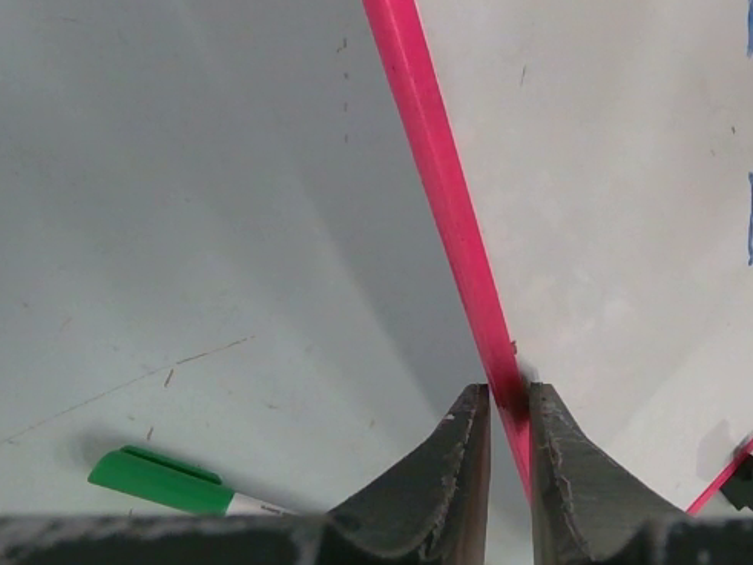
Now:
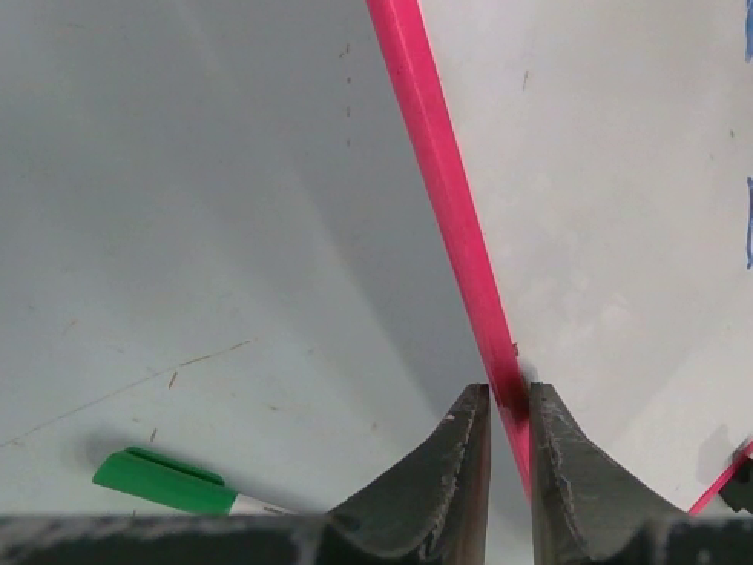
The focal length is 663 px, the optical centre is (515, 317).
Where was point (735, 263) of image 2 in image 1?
[736, 259]
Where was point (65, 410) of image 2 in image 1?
[60, 409]
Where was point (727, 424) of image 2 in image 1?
[728, 420]
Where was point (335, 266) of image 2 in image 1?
[332, 263]
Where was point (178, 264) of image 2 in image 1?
[174, 262]
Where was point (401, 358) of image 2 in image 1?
[399, 356]
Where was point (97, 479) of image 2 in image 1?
[93, 478]
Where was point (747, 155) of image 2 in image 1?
[749, 150]
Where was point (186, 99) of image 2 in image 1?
[182, 94]
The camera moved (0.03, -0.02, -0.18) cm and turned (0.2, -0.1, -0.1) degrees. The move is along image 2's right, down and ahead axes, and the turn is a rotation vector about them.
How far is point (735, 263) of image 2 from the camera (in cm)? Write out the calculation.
Match in image 1: (736, 259)
Lens distortion: small
With the camera's turn undone = (736, 259) rotated by (-0.2, 0.1, 0.1) degrees = (737, 262)
Shift in x = 737 − 735 = 2 px, too small to triangulate
Depth ≈ 19.4 cm
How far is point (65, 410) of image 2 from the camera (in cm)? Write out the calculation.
Match in image 1: (60, 409)
Lens distortion: small
With the camera's turn undone = (60, 409) rotated by (-0.2, 0.1, 0.1) degrees = (61, 410)
Shift in x = 61 − 65 = -4 px, too small to triangulate
Depth ≈ 22.6 cm
